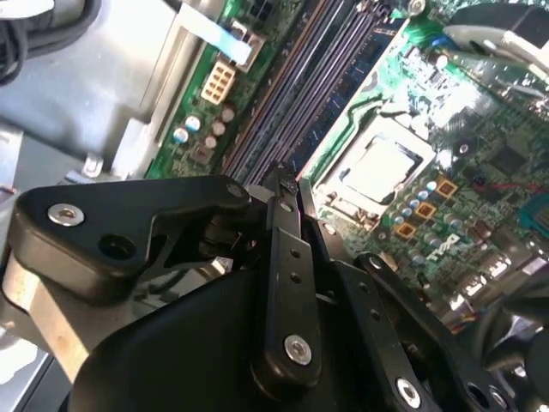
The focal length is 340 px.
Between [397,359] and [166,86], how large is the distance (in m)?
0.18

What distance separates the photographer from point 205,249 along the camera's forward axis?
0.11m

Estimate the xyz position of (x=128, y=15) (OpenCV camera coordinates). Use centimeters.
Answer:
(-7.7, -10.0, 17.7)

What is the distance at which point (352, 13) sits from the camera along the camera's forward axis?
0.16 meters

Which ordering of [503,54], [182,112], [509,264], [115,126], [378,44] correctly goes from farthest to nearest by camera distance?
[509,264], [115,126], [182,112], [378,44], [503,54]

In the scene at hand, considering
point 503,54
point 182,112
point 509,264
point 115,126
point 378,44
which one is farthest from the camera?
point 509,264

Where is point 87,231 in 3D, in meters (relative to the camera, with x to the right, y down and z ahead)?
(-0.038, 0.005, 0.069)

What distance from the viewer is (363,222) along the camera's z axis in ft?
0.74

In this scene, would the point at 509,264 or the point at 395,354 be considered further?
the point at 509,264

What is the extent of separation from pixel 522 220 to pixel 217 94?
0.21m

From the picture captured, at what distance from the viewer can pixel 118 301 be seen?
0.226 feet

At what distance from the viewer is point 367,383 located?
6.7cm

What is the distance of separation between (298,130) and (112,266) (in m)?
0.14

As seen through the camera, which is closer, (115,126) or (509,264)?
(115,126)

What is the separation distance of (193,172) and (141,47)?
7.5cm

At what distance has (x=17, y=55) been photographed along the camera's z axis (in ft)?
0.54

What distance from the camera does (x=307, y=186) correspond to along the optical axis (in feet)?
0.51

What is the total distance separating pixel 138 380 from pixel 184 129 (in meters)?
0.16

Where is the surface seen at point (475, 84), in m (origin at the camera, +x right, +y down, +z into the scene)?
(0.111, -0.066, 0.184)

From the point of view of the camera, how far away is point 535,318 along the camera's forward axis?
7.17 inches

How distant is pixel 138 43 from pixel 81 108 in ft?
0.18

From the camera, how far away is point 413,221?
0.745 ft

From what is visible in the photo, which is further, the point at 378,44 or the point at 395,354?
the point at 378,44
